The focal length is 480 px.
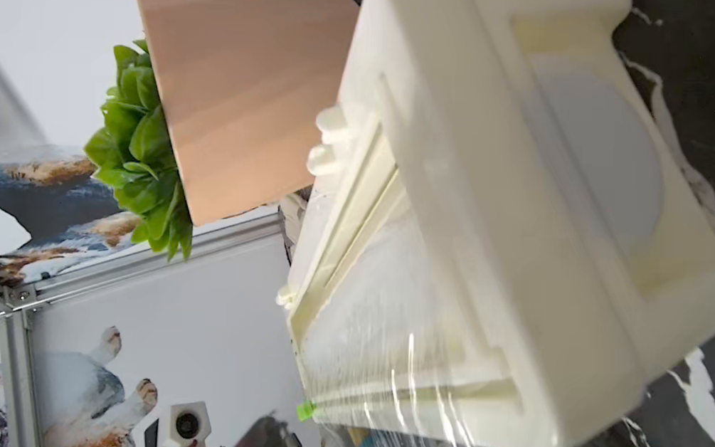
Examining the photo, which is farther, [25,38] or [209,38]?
[25,38]

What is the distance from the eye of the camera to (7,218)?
0.693 meters

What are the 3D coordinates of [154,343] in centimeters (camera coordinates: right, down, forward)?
(-32.6, 17.8, 88.4)

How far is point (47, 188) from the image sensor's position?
65.9cm

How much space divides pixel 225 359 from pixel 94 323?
0.213 meters

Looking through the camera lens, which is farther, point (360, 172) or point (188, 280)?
point (188, 280)

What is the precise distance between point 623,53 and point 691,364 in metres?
0.091

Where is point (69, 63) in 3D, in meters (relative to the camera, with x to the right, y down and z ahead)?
(-0.261, -0.141, 0.478)

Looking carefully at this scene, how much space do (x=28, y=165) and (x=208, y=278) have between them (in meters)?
0.372

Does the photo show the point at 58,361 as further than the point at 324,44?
Yes

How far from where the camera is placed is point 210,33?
245 millimetres

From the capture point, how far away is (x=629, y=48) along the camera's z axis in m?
0.124

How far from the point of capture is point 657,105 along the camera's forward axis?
0.121m

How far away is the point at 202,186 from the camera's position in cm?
26.2

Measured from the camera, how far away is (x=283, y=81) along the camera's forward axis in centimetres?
25.8

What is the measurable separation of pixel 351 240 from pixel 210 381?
780 millimetres

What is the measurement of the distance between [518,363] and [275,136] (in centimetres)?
21.3

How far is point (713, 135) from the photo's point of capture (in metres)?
0.108

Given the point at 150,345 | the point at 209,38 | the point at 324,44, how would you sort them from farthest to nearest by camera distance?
the point at 150,345 → the point at 324,44 → the point at 209,38

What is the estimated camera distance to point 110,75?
50.5 cm

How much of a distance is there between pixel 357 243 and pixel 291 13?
0.159 m

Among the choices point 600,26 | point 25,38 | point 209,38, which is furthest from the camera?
point 25,38

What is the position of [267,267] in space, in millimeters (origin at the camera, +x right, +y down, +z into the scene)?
(-157, 70, 936)
